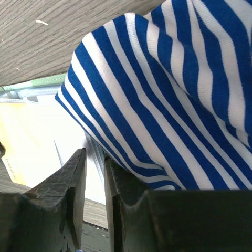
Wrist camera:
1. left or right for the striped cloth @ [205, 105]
right
